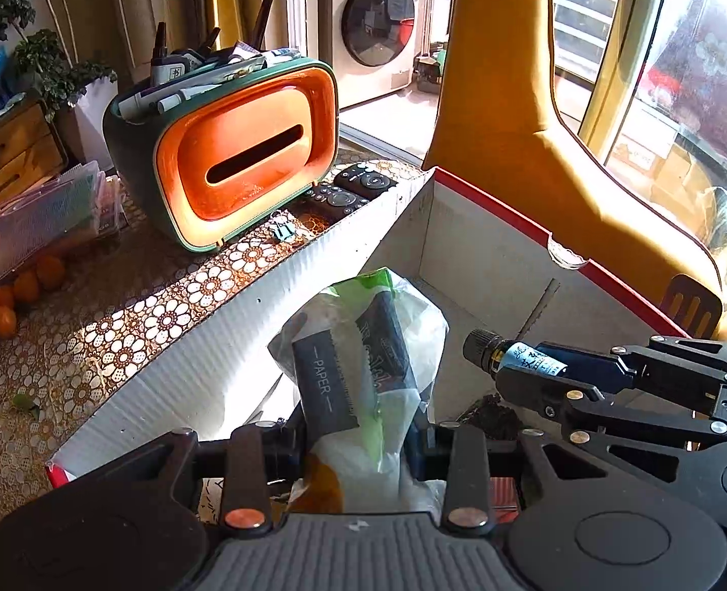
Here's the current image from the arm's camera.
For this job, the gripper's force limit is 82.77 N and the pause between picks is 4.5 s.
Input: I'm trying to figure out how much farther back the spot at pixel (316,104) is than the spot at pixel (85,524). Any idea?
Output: 27.0 cm
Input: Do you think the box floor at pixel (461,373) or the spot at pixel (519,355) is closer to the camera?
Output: The spot at pixel (519,355)
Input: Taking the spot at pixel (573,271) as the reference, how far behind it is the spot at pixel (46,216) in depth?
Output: 10.6 cm
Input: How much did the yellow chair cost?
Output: I can't tell from the photo what the chair cost.
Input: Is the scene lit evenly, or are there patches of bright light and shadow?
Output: It is lit unevenly, with bright sunlit patches and darker shadows.
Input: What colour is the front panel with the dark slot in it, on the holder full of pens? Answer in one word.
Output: Orange
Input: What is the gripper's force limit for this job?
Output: The gripper's force limit is 82.77 N.
